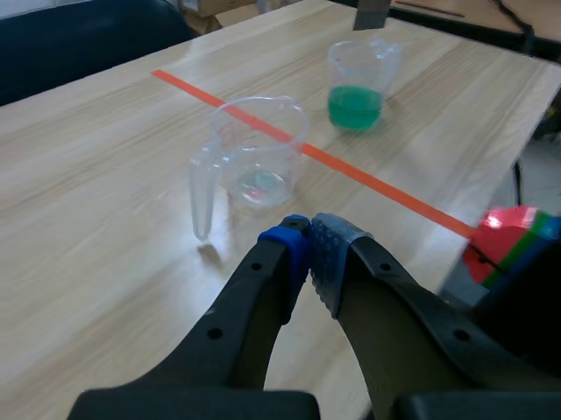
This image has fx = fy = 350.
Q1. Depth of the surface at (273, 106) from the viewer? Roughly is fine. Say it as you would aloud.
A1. Thirty-five centimetres

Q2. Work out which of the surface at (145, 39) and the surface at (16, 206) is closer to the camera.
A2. The surface at (16, 206)

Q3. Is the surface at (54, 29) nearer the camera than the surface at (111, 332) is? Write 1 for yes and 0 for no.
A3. 0

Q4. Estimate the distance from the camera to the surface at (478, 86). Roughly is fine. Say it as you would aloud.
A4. Fifty-six centimetres

